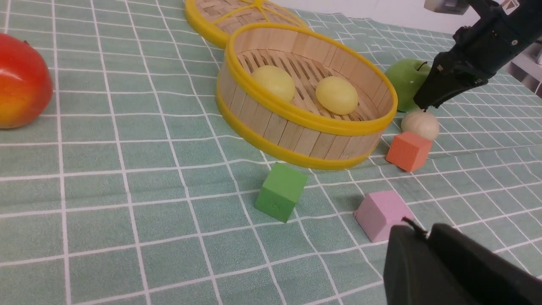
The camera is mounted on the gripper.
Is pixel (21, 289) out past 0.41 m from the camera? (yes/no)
No.
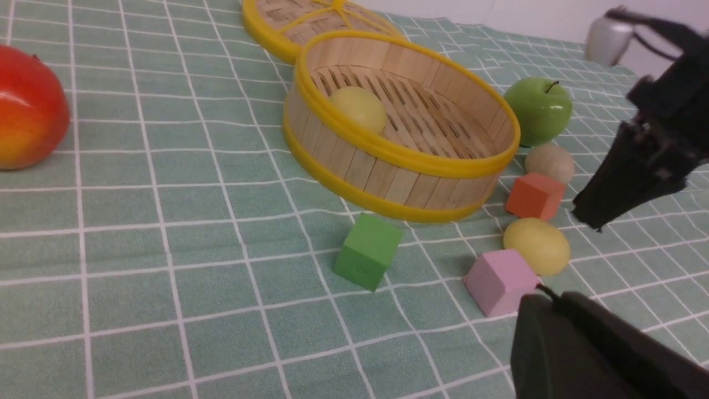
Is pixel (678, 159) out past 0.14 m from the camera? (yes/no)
Yes.
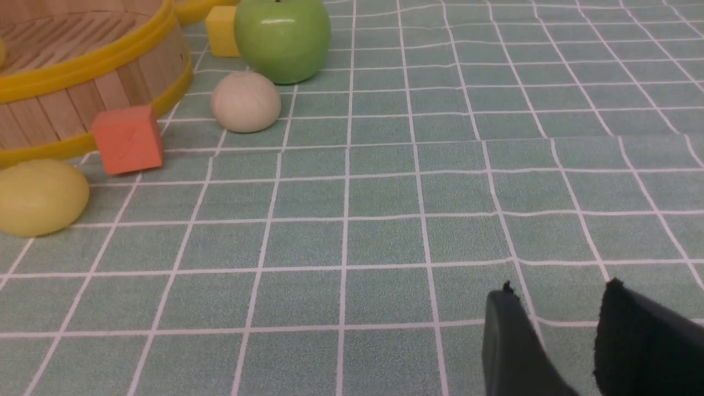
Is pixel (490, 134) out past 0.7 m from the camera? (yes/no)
No.
